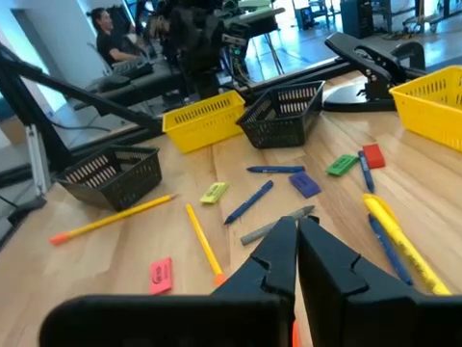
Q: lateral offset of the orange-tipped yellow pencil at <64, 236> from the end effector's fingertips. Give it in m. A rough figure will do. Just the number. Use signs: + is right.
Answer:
-0.29
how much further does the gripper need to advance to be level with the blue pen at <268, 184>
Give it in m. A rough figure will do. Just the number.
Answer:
0.28
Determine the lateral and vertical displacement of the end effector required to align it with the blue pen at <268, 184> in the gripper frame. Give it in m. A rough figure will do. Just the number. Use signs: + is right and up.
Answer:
[-0.01, -0.10]
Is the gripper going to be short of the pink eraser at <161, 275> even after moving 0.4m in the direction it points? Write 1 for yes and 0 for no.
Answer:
0
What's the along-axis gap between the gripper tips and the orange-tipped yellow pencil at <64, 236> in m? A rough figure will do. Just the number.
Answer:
0.28
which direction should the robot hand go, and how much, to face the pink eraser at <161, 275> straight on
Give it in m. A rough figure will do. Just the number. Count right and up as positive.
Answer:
[-0.12, -0.15]
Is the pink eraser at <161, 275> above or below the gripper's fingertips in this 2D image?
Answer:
below
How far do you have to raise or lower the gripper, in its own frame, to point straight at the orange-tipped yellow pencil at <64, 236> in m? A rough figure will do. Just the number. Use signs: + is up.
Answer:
-0.17
